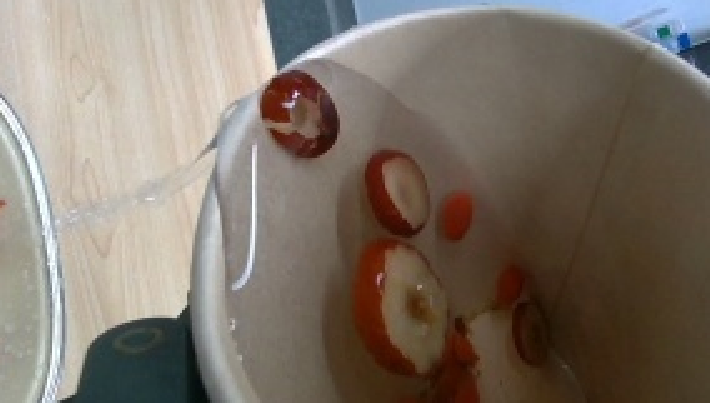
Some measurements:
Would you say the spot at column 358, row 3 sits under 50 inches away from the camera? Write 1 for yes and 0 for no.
0
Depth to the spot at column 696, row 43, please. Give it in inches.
56.6 inches.
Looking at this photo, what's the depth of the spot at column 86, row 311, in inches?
13.0 inches.
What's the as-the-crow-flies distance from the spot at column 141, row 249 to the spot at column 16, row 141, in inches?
7.0 inches.
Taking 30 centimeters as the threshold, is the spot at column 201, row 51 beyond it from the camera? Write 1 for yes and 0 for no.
1
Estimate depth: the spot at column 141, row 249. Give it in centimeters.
36.7 centimeters.
